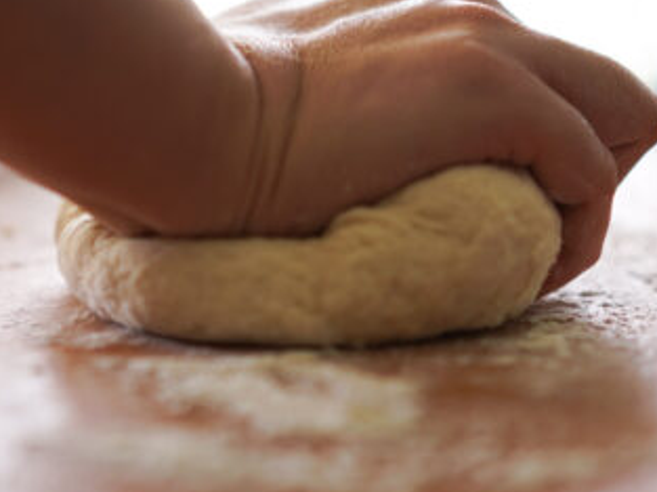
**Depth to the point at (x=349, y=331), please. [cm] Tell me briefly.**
The depth of the point at (x=349, y=331) is 62.3 cm.

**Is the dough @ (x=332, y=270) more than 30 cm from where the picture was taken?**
yes

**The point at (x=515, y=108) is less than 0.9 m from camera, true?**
yes

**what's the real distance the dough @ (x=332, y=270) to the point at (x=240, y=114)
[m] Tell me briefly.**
A straight line from the dough @ (x=332, y=270) to the point at (x=240, y=114) would be 0.060 m long.

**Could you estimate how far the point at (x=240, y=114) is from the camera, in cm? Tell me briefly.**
The camera is separated from the point at (x=240, y=114) by 59.9 cm.

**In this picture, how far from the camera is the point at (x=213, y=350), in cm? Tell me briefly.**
The point at (x=213, y=350) has a depth from the camera of 62.6 cm.

